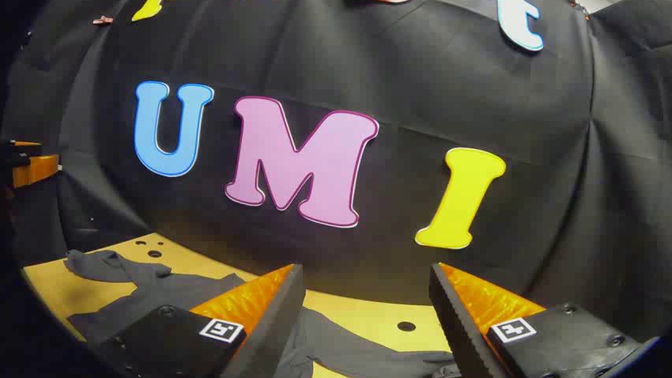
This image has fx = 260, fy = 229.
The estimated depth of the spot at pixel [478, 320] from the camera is 8 cm.
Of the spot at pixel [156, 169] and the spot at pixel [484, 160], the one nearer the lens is the spot at pixel [484, 160].
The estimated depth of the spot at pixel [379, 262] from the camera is 65 cm.
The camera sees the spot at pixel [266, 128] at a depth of 58 cm.
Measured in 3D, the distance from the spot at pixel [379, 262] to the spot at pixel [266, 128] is 48 cm.
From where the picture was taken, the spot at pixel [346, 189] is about 59 cm away.
